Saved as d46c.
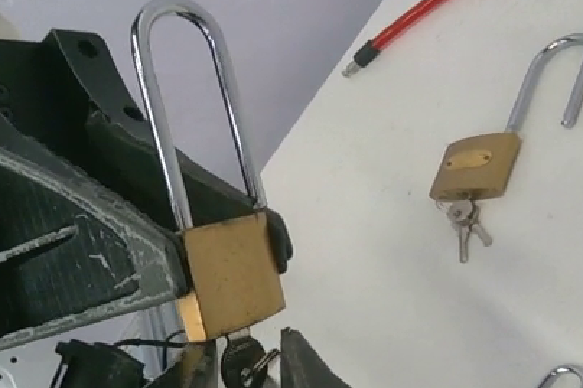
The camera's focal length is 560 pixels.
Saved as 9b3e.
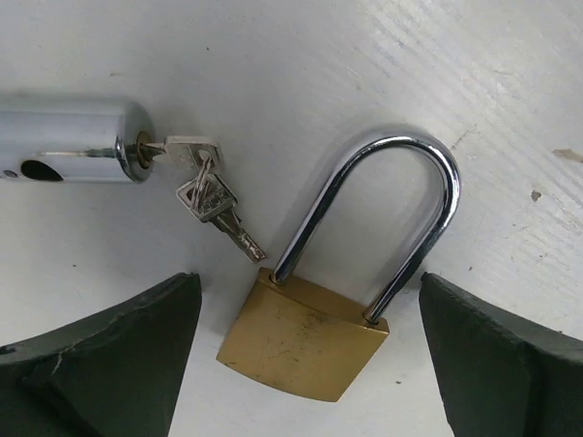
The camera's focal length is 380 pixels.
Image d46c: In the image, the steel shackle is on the left.
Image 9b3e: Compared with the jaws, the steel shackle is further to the right in the image.
